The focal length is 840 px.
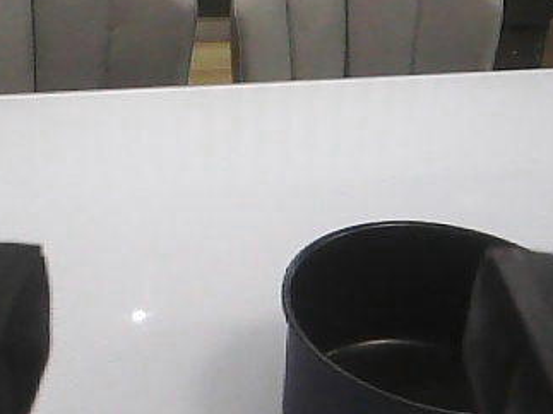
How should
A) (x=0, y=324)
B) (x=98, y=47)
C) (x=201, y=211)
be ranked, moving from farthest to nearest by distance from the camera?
(x=98, y=47), (x=201, y=211), (x=0, y=324)

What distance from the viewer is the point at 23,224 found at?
0.66 m

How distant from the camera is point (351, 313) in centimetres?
53.5

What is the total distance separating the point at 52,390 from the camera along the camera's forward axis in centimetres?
50.1

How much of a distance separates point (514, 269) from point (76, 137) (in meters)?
0.75

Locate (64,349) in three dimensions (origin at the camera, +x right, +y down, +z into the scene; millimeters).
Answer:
(-131, 87, 533)

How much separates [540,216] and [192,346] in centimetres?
34.8

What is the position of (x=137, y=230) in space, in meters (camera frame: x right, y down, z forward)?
(-0.109, 0.018, 0.666)

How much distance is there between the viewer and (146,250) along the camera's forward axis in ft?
2.10

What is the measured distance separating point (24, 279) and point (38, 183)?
2.144 feet

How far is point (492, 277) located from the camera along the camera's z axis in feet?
0.34

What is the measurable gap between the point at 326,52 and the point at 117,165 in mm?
752

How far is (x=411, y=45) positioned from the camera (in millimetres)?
1454

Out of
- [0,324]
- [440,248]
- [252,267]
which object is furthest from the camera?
[252,267]

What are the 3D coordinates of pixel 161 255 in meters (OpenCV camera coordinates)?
(-0.086, 0.036, 0.635)

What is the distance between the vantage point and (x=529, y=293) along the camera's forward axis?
98mm

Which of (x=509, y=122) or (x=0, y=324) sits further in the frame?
(x=509, y=122)

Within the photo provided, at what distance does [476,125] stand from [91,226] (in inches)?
17.55

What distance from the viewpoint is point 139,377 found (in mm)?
515

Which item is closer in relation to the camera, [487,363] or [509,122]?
[487,363]

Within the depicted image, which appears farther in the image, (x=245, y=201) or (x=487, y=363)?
(x=245, y=201)

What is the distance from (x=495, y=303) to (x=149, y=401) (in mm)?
420

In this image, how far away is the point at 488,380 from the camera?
10.3cm
